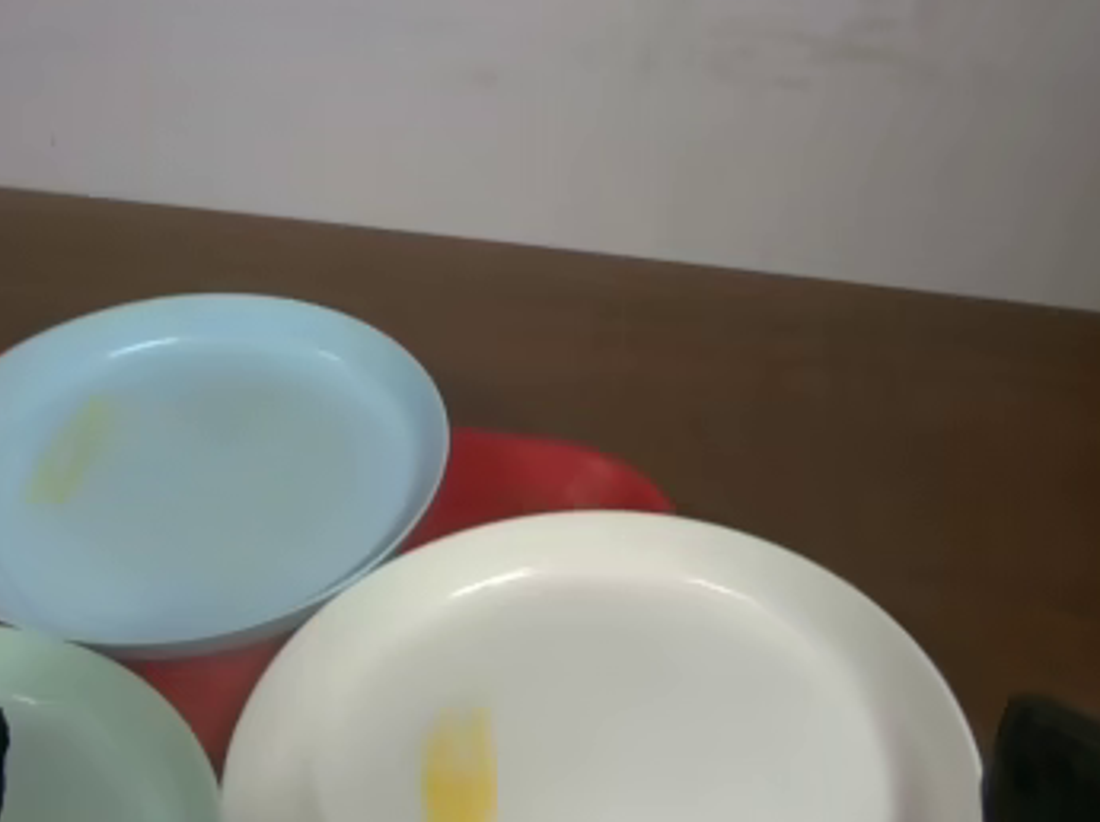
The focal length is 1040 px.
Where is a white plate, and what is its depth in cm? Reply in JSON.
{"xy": [620, 670], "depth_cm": 30.2}
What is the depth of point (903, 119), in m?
0.569
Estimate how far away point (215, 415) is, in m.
0.410
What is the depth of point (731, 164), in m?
0.593
